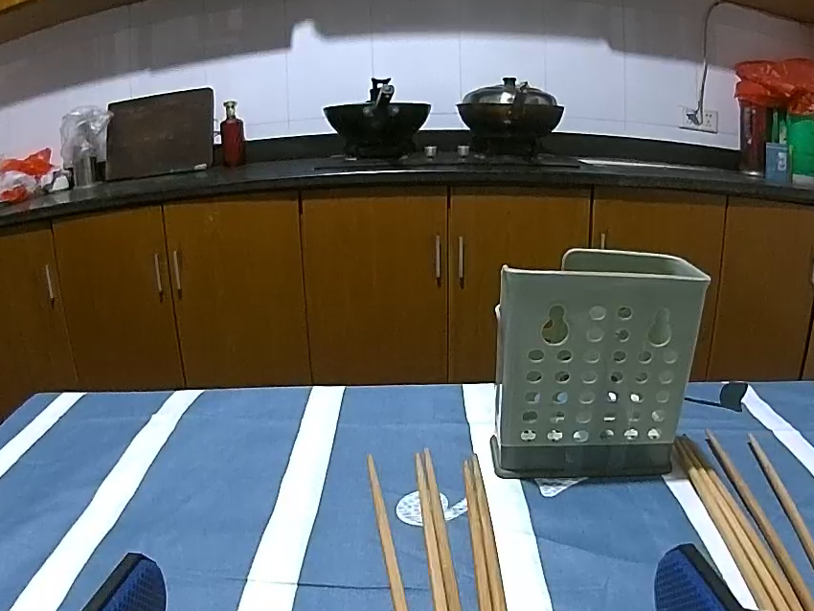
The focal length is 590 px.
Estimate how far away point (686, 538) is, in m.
0.33
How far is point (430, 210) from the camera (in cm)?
146.2
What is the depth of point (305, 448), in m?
0.43
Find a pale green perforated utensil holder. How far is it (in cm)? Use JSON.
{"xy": [599, 366], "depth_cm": 36.0}
